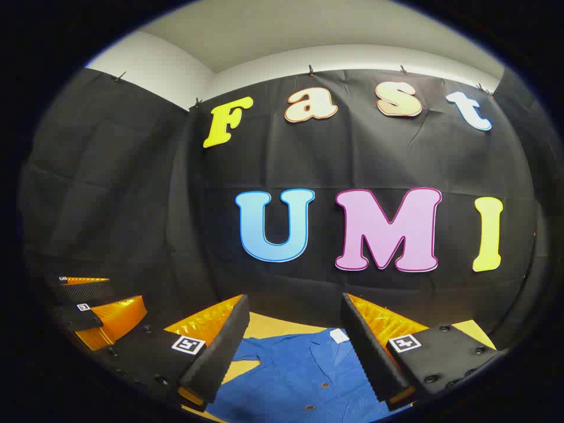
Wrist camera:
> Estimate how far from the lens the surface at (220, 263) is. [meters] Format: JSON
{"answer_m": 0.829}
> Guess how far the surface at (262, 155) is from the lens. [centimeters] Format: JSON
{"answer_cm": 75.5}
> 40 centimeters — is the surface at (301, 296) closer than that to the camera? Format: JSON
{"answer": false}
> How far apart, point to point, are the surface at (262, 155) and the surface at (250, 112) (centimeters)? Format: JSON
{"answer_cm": 31.4}
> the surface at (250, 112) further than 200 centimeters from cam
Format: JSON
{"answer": false}
